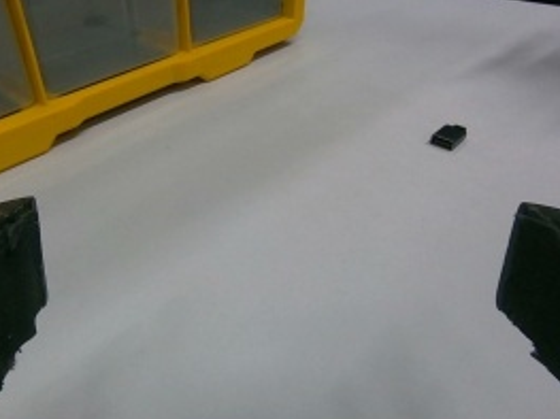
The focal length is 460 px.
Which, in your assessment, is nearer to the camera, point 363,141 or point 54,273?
point 54,273

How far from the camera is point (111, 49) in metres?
0.297

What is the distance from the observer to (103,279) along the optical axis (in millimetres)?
195

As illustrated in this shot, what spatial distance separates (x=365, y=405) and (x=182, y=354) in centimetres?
6.6

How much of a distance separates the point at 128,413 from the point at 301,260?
97 millimetres

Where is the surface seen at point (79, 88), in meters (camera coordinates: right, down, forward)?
(-0.131, -0.079, 0.288)

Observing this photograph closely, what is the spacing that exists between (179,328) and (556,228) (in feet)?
0.443

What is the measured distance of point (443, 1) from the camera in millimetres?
560

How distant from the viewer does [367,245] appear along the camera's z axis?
0.222 meters

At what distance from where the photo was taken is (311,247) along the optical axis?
0.218 m

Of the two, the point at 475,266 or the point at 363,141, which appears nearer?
the point at 475,266

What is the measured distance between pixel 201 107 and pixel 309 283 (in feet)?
0.581

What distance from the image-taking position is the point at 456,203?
25.2 centimetres

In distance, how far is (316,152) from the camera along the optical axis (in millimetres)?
284

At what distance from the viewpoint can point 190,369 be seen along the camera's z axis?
0.165 meters

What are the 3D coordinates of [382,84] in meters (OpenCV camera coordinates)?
(0.078, -0.098, 0.368)

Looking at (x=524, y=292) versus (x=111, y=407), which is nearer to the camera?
(x=524, y=292)
